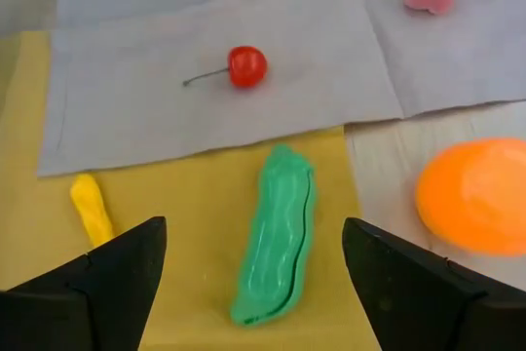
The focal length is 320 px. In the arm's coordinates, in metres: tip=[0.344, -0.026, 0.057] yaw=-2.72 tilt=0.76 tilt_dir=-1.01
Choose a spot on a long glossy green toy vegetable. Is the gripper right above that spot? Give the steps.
Long glossy green toy vegetable: pixel (270, 287)
Going straight down, the gripper lands at: (260, 253)
Error right in the picture ≈ 0.003 m
Error up in the picture ≈ -0.015 m
Picture right, in the arm's axes = (cos(yaw), sin(yaw)) = (cos(-2.72), sin(-2.72)) = (-0.912, -0.409)
Picture up, in the arm's axes = (-sin(yaw), cos(yaw)) = (0.409, -0.912)
Move = error right × picture right + error up × picture up = 0.003 × (-0.912, -0.409) + (-0.015) × (0.409, -0.912) = (-0.009, 0.012) m
Target = tip + move = (0.344, -0.026) + (-0.009, 0.012) = (0.335, -0.014) m
Length of the move = √((-0.009)² + 0.012²) = 0.015 m
Lined up (within 0.02 m)? 0.015 < 0.02, so yes
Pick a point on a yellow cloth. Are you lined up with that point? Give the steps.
Yellow cloth: pixel (2, 230)
Going straight down, the gripper lands at: (260, 253)
Error right in the picture ≈ -0.155 m
Error up in the picture ≈ 0.020 m
Picture right, in the arm's axes = (cos(yaw), sin(yaw)) = (cos(-2.72), sin(-2.72)) = (-0.912, -0.409)
Picture up, in the arm's axes = (-sin(yaw), cos(yaw)) = (0.409, -0.912)
Move = error right × picture right + error up × picture up = -0.155 × (-0.912, -0.409) + 0.020 × (0.409, -0.912) = (0.150, 0.045) m
Target = tip + move = (0.344, -0.026) + (0.150, 0.045) = (0.494, 0.019) m
Length of the move = √(0.150² + 0.045²) = 0.157 m
Lined up (within 0.02 m)? 0.157 ≥ 0.02, so no
